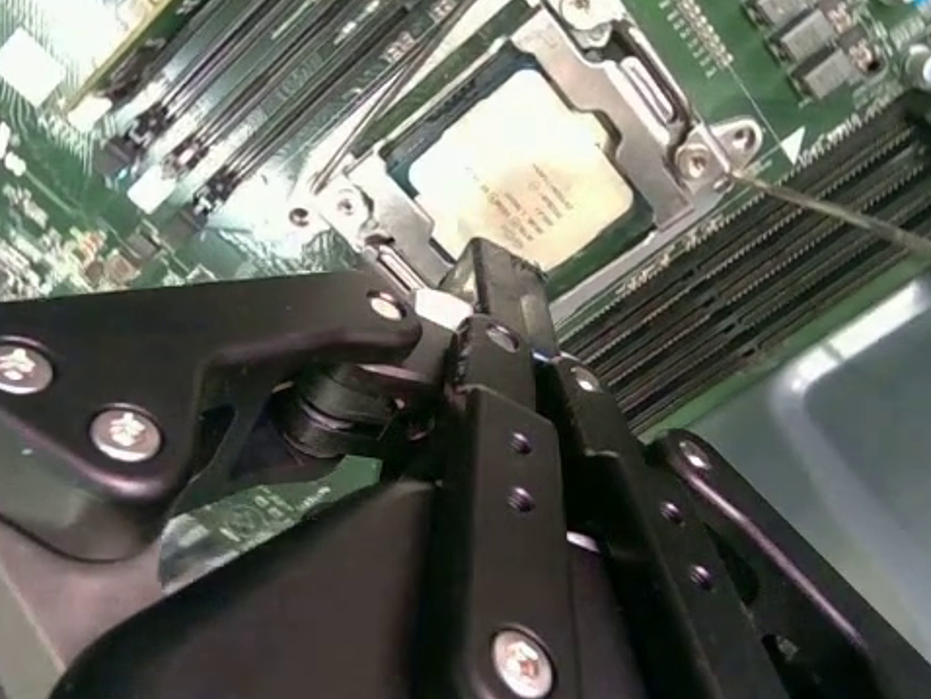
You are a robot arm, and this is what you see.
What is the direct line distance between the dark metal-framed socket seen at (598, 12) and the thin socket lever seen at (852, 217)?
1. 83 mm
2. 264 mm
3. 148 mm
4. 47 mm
1.
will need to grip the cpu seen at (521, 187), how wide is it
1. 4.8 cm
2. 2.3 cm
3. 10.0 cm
1.
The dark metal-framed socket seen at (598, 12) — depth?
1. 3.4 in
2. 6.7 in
2.
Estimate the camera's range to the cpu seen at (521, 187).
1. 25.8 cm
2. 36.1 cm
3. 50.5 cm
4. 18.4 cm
4.
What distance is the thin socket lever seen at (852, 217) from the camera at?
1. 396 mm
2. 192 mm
2.
